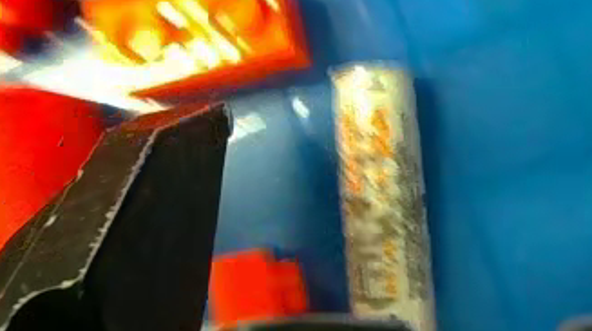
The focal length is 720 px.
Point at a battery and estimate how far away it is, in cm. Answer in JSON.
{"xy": [377, 127], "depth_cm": 11.1}
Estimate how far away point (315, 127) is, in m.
0.121
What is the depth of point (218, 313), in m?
0.111
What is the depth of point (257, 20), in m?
0.107
